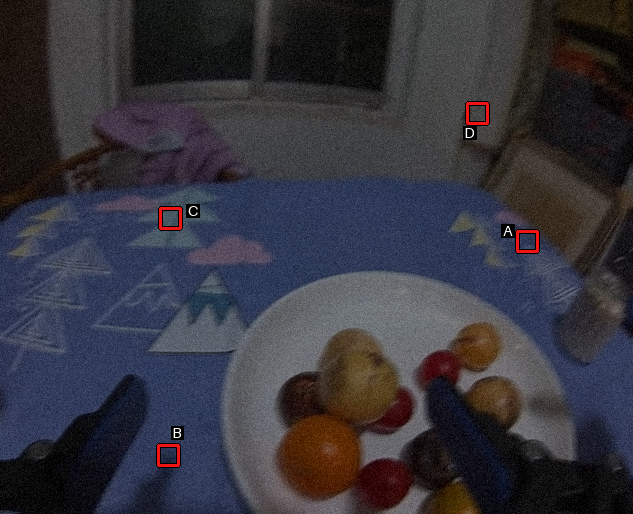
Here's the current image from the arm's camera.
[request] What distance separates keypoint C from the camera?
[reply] 391 mm
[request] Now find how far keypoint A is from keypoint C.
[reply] 526 mm
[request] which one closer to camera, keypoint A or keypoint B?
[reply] keypoint B
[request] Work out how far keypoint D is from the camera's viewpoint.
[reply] 1288 mm
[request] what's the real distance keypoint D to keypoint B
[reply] 1576 mm
